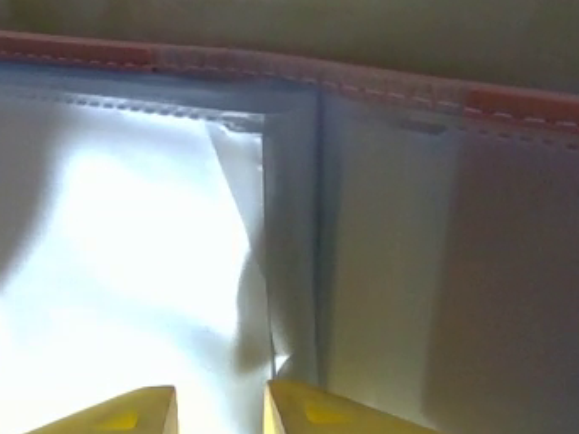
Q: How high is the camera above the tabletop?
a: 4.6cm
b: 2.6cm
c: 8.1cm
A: c
